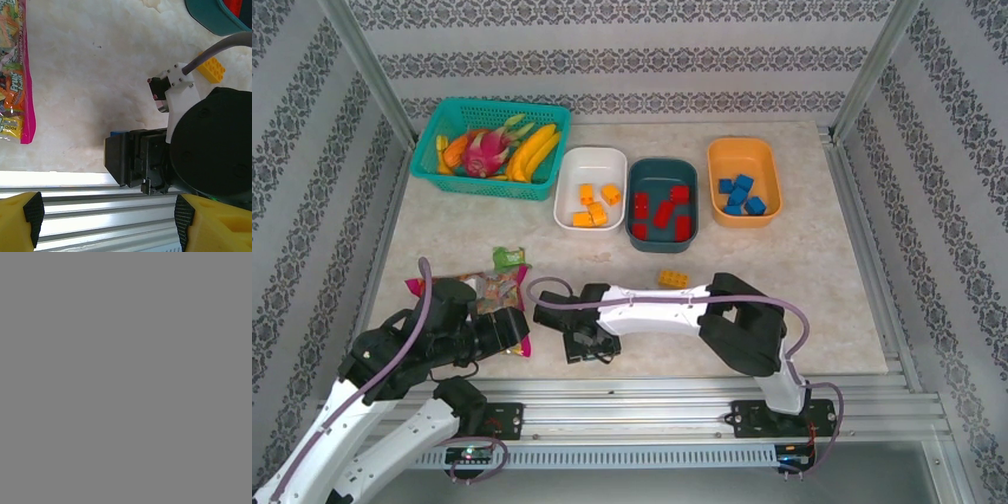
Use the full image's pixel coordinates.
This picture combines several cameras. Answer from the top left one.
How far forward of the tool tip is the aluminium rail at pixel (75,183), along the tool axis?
Approx. 0.151m.

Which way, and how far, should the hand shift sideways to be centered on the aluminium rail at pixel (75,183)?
0.046m to the left.

